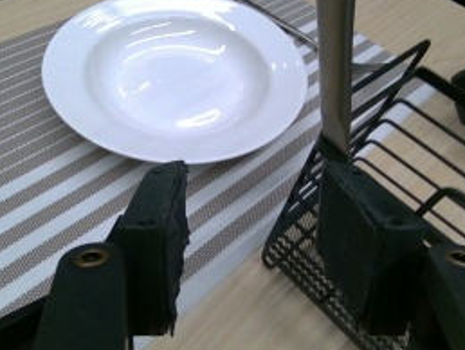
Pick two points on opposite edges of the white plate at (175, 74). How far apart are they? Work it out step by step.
Actual size: about 20.5 cm
Edge pixels: (44, 77), (305, 77)
Apparent size = 305 - 44 = 261 px
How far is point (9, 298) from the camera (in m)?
0.229
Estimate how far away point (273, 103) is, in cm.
30.9
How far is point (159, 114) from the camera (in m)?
0.317
